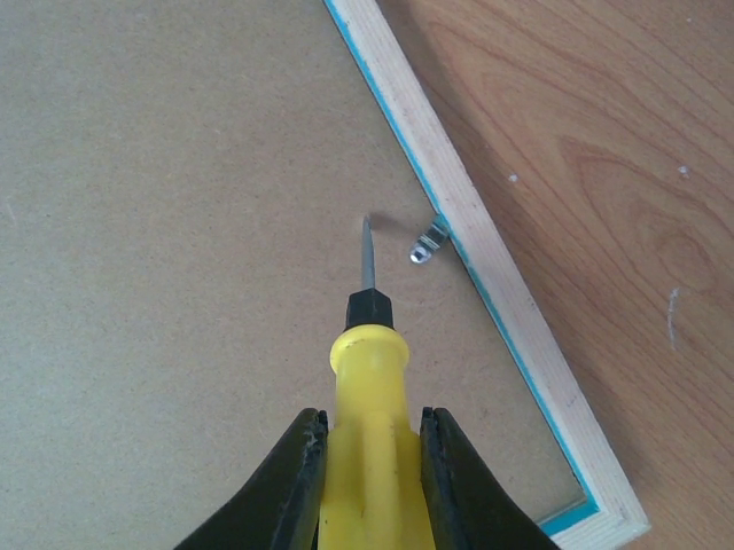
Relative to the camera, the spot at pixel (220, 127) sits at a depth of 18 cm.
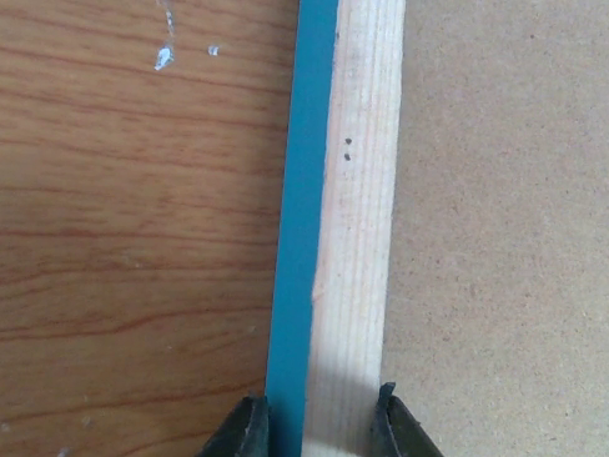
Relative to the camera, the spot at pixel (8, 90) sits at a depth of 8 cm.
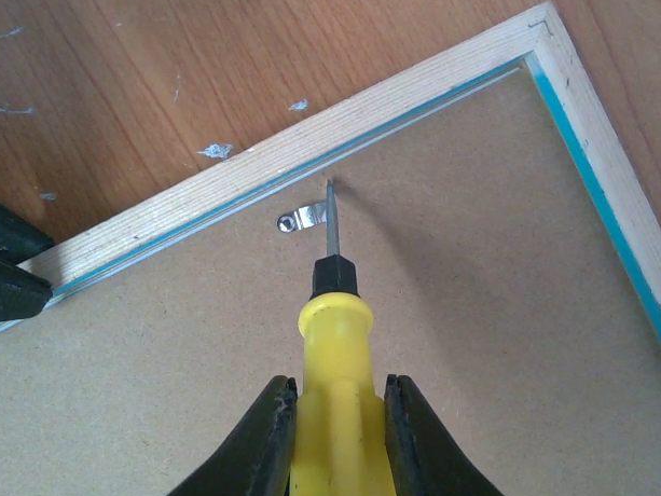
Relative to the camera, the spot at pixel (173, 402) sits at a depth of 17 cm.
